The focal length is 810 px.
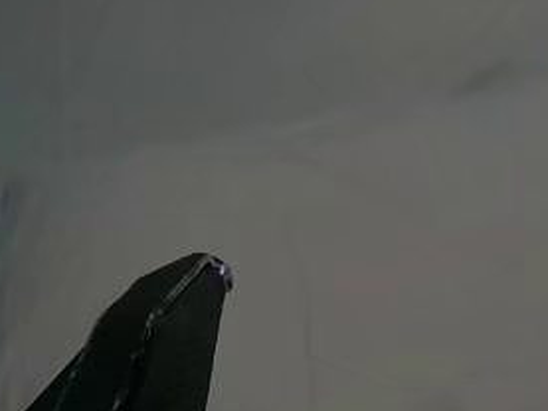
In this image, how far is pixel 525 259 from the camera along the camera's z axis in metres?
0.293

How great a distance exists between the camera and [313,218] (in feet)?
1.078

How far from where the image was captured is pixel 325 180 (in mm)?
342

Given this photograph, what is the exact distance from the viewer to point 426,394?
0.848 feet

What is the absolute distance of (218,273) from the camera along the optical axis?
112mm

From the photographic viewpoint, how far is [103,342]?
8.5cm

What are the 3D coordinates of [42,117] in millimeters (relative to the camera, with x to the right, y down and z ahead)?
(-134, -52, 504)

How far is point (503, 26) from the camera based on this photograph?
1.467 ft

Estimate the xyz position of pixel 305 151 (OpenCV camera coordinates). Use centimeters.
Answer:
(1.4, -2.4, 36.4)

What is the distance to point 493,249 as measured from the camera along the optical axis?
299mm

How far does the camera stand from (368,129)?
367 millimetres
